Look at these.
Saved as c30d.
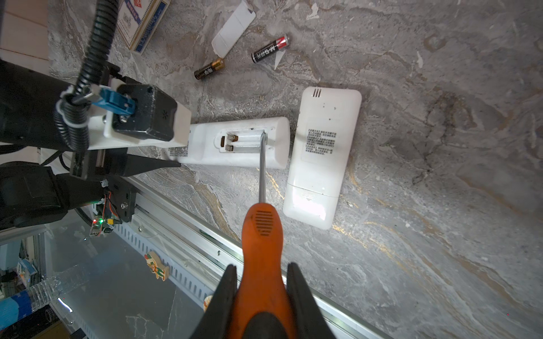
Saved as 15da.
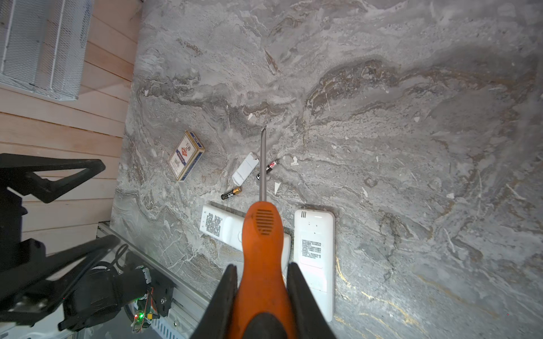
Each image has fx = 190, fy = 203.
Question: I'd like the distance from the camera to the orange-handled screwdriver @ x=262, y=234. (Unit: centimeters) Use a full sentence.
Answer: The depth of the orange-handled screwdriver @ x=262, y=234 is 9.2 cm.

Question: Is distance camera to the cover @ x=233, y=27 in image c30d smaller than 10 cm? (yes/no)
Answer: no

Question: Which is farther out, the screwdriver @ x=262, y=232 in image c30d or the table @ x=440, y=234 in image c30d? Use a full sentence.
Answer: Of the screwdriver @ x=262, y=232 in image c30d and the table @ x=440, y=234 in image c30d, the one farther from the camera is the table.

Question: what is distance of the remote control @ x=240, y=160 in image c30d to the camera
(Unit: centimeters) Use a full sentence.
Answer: The estimated depth of the remote control @ x=240, y=160 in image c30d from the camera is 21.0 cm.

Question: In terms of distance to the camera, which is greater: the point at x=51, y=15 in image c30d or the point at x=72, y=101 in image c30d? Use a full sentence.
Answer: Of the point at x=51, y=15 in image c30d and the point at x=72, y=101 in image c30d, the one farther from the camera is the point at x=51, y=15 in image c30d.

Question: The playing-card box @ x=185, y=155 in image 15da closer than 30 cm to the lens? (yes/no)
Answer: no

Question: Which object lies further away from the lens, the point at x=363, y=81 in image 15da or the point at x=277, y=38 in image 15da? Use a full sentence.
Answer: Of the pair the point at x=363, y=81 in image 15da and the point at x=277, y=38 in image 15da, the one farther out is the point at x=277, y=38 in image 15da.

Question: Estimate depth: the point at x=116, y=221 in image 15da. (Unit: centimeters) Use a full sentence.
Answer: The point at x=116, y=221 in image 15da sits 57.2 cm from the camera.

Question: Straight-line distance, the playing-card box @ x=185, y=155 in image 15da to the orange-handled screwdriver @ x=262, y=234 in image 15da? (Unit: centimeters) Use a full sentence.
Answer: Measured point to point, the playing-card box @ x=185, y=155 in image 15da and the orange-handled screwdriver @ x=262, y=234 in image 15da are 35.4 cm apart.

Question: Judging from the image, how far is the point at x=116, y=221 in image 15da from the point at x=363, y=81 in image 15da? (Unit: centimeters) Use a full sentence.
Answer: The point at x=116, y=221 in image 15da and the point at x=363, y=81 in image 15da sit about 70.5 cm from each other.

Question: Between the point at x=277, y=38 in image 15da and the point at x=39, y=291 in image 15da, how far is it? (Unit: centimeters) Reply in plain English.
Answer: Straight-line distance, the point at x=39, y=291 in image 15da to the point at x=277, y=38 in image 15da: 41.6 cm.

